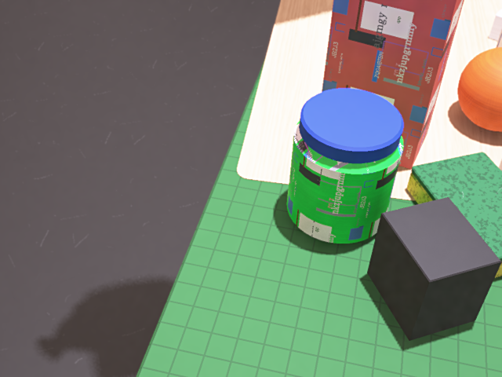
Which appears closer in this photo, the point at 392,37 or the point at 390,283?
the point at 390,283

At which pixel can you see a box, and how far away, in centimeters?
[431, 267], 42.4 centimeters

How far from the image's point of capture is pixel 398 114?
487mm

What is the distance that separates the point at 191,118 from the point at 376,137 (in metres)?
1.45

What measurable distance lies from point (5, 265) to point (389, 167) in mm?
1201

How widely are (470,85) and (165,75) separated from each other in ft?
5.04

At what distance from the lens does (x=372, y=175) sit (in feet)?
1.55

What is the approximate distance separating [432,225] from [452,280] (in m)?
0.04

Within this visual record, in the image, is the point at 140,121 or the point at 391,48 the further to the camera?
the point at 140,121

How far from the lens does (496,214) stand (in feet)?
1.70

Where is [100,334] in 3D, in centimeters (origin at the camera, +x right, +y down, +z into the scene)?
(-30.9, 29.8, 134.7)

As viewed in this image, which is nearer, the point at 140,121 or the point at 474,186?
the point at 474,186

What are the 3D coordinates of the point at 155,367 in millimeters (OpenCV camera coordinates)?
(-64, 119, 439)

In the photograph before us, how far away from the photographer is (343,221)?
500mm

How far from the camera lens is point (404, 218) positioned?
456 millimetres

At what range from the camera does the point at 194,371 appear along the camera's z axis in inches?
17.22

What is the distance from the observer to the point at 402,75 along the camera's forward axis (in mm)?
538

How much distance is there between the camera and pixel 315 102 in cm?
49.4
